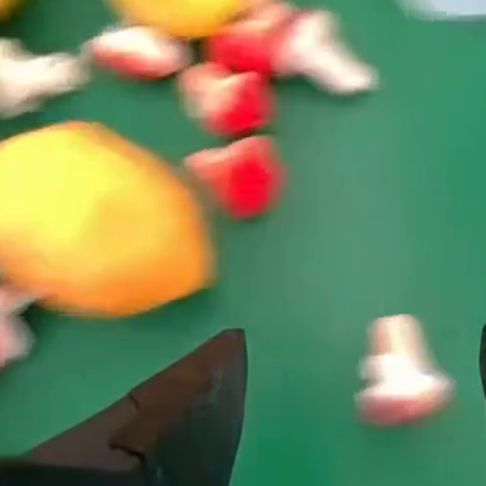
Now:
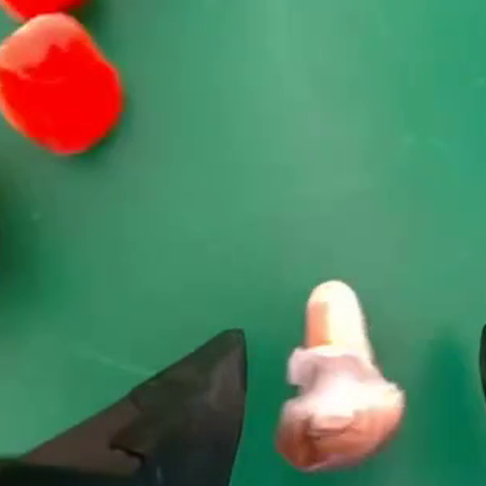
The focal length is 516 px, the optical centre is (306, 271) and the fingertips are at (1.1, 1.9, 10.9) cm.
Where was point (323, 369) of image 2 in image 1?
[388, 369]
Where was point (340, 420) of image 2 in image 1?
[401, 400]
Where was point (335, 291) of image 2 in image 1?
[400, 319]
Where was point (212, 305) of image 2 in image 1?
[327, 325]
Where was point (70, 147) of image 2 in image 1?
[246, 215]
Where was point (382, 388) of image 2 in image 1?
[433, 380]
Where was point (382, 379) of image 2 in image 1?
[436, 373]
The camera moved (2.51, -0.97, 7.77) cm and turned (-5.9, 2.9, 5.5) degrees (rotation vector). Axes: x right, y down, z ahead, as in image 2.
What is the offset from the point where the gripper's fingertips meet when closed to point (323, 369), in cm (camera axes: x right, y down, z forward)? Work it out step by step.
Same point in image 1: (388, 369)
Lens distortion: small
Without the rotation = (388, 369) rotated by (5.9, -2.9, -5.5) degrees = (367, 308)
Disparity in y = 308 − 369 = -61 px
Pixels from centre = 308 − 271 = 37 px
Depth = (focal length × move down − pixels from centre × move ahead) / disparity = (516 × (-0.97) − 37 × 7.77) / (-61) = (-500.52 − 287.49) / (-61) = -788.01 / (-61) = 12.9 cm
Right of the camera = (x − centre x) × depth / focal length = (323 − 306) × 12.9 / 516 = 0.4 cm
Down from the camera = (y − centre y) × depth / focal length = (369 − 271) × 12.9 / 516 = 2.5 cm
Offset = (right, down, depth) − fingertips = (0.4, 2.5, 12.9) − (1.1, 1.9, 10.9) = (-0.7, 0.6, 2.0) cm
If I closed now, would that point be between the fingertips? no
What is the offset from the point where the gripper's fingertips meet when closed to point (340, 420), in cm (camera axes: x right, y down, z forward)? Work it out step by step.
Same point in image 1: (401, 400)
Lens distortion: small
Without the rotation = (401, 400) rotated by (5.9, -2.9, -5.5) degrees = (382, 336)
Disparity in y = 336 − 420 = -84 px
Pixels from centre = 336 − 271 = 65 px
Depth = (focal length × move down − pixels from centre × move ahead) / disparity = (516 × (-0.97) − 65 × 7.77) / (-84) = (-500.52 − 505.05) / (-84) = -1005.57 / (-84) = 12.0 cm
Right of the camera = (x − centre x) × depth / focal length = (340 − 306) × 12.0 / 516 = 0.8 cm
Down from the camera = (y − centre y) × depth / focal length = (420 − 271) × 12.0 / 516 = 3.5 cm
Offset = (right, down, depth) − fingertips = (0.8, 3.5, 12.0) − (1.1, 1.9, 10.9) = (-0.3, 1.6, 1.1) cm
If I closed now, would that point be between the fingertips? no
